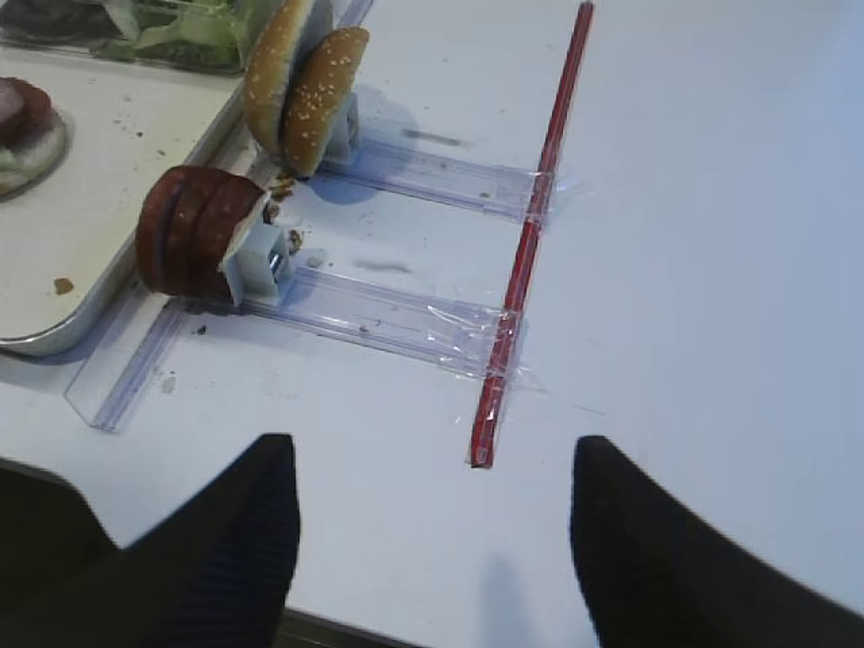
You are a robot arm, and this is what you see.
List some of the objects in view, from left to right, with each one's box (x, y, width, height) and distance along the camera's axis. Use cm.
1. clear plastic lettuce container: [0, 0, 282, 74]; 43.1 cm
2. sesame burger bun: [0, 78, 68, 119]; 37.6 cm
3. white metal tray: [0, 47, 238, 308]; 35.2 cm
4. brown sausage patty: [0, 78, 53, 68]; 37.7 cm
5. clear plastic rail: [66, 267, 452, 165]; 33.6 cm
6. sesame burger bun: [243, 0, 90, 155]; 32.6 cm
7. sesame burger bun: [282, 27, 88, 151]; 32.6 cm
8. red strip: [470, 1, 124, 467]; 32.1 cm

